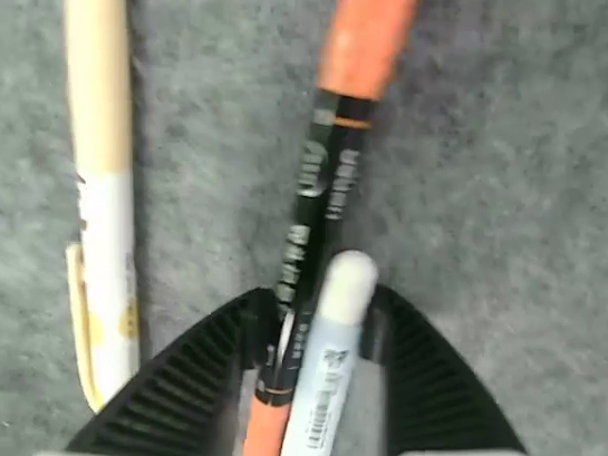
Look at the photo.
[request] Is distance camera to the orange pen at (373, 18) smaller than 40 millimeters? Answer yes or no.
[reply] No
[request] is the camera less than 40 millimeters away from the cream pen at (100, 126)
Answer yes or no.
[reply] No
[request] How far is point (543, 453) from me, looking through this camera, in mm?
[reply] The depth is 130 millimeters.
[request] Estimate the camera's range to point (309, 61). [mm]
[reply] Maybe 106 millimeters.
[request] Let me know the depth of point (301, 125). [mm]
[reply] Around 110 millimeters.
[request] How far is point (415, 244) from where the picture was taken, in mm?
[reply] Looks like 116 millimeters.
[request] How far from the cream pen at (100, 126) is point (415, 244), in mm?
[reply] The distance is about 73 millimeters.
